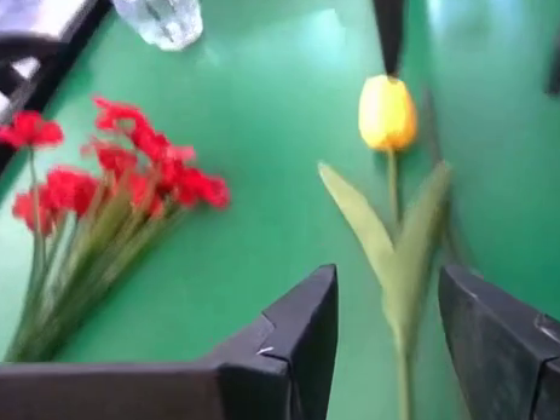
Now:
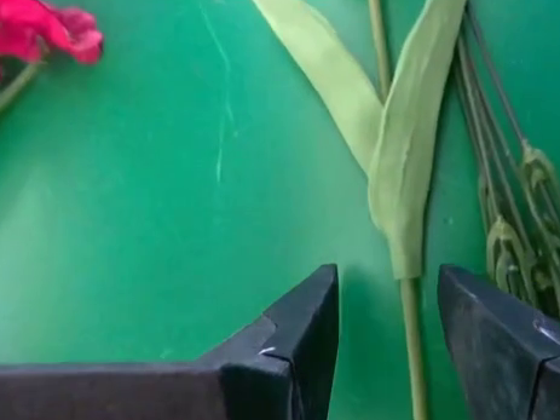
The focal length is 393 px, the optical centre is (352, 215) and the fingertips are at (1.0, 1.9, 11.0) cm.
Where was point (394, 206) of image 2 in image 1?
[400, 304]
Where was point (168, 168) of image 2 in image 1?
[263, 277]
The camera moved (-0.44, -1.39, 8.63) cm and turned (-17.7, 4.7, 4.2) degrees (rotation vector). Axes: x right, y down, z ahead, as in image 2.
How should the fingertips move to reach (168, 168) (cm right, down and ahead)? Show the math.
Same point in image 1: (263, 277)
Lens distortion: small
Without the rotation = (263, 277) rotated by (17.7, -4.7, -4.2) degrees = (229, 162)
Parallax in x = 229 - 168 = 61 px
Pixels from centre = 229 - 352 = -123 px
Depth = (focal length * move right - pixels from centre * move ahead) / parallax = (393 * (-0.44) - (-123) * 8.63) / 61 = (-172.92 - (-1061.49)) / 61 = 888.57 / 61 = 14.6 cm
Right of the camera = (x - centre x) * depth / focal length = (168 - 352) * 14.6 / 393 = -6.8 cm
Down from the camera = (y - centre y) * depth / focal length = (168 - 215) * 14.6 / 393 = -1.7 cm
From the fingertips = (right, down, depth) - fingertips = (-6.8, -1.7, 14.6) - (1.0, 1.9, 11.0) = (-7.8, -3.6, 3.6) cm
Between the fingers? no
